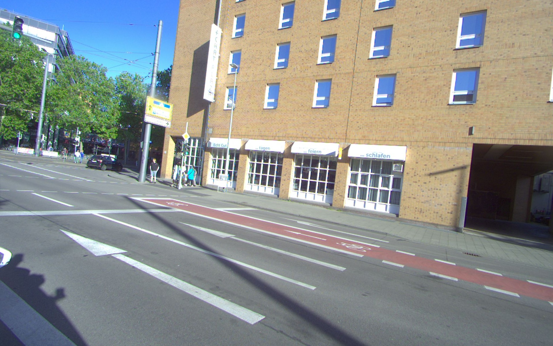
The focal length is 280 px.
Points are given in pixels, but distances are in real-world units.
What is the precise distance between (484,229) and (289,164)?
11.9 metres

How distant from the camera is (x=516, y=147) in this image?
14.1 meters

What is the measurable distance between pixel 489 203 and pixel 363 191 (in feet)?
49.5

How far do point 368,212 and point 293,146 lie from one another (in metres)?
6.27

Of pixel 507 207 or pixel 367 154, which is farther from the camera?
pixel 507 207

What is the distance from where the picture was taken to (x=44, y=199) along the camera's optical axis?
8736 mm

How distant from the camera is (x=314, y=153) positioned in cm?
1798

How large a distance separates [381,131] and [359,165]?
7.52ft

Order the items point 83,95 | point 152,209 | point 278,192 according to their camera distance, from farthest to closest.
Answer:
1. point 83,95
2. point 278,192
3. point 152,209

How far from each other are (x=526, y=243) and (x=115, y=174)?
30043 millimetres

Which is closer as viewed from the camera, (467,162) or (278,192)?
(467,162)

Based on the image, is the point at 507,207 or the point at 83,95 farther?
the point at 83,95

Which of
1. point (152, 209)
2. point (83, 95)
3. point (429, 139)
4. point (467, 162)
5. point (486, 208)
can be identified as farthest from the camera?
point (83, 95)

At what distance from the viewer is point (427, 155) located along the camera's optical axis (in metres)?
15.0

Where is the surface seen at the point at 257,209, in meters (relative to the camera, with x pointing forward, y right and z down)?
(14.46, -1.05, 1.42)

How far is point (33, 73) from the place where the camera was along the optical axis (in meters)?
47.5

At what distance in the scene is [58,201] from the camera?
28.9 feet

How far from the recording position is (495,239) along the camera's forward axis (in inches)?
517

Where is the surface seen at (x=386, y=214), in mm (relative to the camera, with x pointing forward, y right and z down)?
(15965, 6105, 1847)

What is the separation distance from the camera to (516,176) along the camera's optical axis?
25.8m

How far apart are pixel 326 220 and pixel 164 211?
22.7 ft

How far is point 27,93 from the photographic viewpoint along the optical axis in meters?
46.9

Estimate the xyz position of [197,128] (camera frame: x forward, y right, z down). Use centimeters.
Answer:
(2420, -680, -425)
